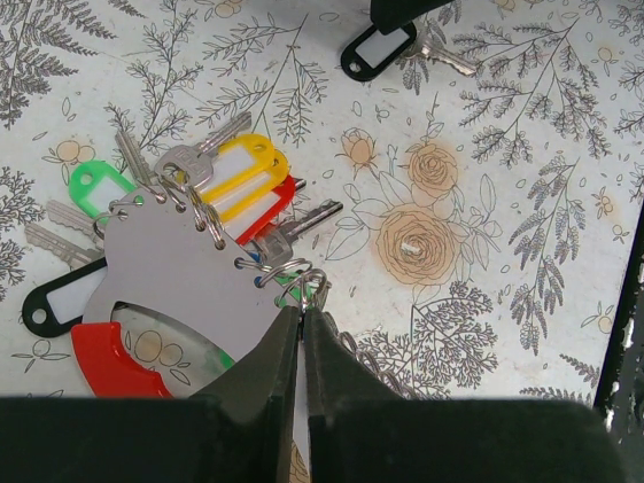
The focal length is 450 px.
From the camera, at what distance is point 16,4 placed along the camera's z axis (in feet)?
0.684

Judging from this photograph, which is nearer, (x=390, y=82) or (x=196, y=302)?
(x=196, y=302)

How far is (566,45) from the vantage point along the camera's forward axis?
263mm

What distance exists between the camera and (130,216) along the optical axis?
164 mm

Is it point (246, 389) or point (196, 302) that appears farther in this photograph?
point (196, 302)

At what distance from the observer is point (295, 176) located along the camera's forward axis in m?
0.211

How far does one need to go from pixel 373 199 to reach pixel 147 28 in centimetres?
13.8

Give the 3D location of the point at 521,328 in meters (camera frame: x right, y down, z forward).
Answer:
(0.095, 0.041, 0.212)

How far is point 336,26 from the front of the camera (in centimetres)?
23.7

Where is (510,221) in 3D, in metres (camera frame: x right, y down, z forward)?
(0.094, -0.010, 0.226)

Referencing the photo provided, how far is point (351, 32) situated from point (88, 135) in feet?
0.462

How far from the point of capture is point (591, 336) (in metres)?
0.217

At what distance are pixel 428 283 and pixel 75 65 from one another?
7.60 inches

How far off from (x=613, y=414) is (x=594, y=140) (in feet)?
0.470

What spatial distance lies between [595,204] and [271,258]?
0.570 feet

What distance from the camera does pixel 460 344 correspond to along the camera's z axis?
0.670ft

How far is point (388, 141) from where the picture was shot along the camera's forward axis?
22.5 cm

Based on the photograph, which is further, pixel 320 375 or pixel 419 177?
pixel 419 177

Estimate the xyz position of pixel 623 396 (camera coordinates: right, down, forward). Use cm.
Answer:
(14.4, 7.4, 21.1)

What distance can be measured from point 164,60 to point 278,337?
0.165m

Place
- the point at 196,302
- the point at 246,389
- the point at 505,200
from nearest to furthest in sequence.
the point at 246,389 < the point at 196,302 < the point at 505,200

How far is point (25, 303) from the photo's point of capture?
0.569ft

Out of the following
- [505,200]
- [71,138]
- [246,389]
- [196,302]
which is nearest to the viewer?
[246,389]
